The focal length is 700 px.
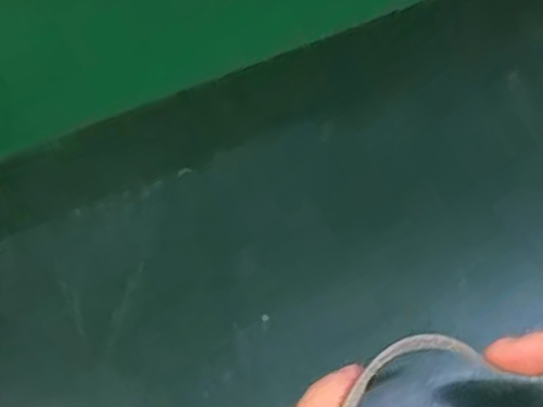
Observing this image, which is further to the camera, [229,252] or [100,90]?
[100,90]

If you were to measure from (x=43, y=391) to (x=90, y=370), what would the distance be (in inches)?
0.72

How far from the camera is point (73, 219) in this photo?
0.297m

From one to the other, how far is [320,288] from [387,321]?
0.029 meters

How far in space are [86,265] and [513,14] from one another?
22.7 centimetres

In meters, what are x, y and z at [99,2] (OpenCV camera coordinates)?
(-0.160, -0.187, 0.665)

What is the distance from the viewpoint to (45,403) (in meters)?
0.265

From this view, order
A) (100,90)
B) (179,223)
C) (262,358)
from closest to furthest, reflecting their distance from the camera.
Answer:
(262,358), (179,223), (100,90)

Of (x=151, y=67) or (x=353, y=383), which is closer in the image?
(x=353, y=383)

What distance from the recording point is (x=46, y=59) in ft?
2.174

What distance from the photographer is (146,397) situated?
0.264 meters

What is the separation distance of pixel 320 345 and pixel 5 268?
0.430 ft

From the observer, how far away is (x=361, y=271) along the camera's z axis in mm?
281

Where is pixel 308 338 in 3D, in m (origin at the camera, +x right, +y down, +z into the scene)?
(0.015, 0.052, 0.269)

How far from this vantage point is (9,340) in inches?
10.79

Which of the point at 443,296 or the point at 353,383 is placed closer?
the point at 353,383

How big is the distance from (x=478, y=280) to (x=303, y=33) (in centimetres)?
46.4

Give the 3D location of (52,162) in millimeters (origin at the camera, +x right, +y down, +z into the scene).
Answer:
(-94, -18, 305)

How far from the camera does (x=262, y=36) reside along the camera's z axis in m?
0.699

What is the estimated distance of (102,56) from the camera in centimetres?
68.5

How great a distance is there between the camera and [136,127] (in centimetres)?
31.0

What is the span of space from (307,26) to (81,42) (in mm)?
216

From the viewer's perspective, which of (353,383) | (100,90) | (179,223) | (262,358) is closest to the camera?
(353,383)
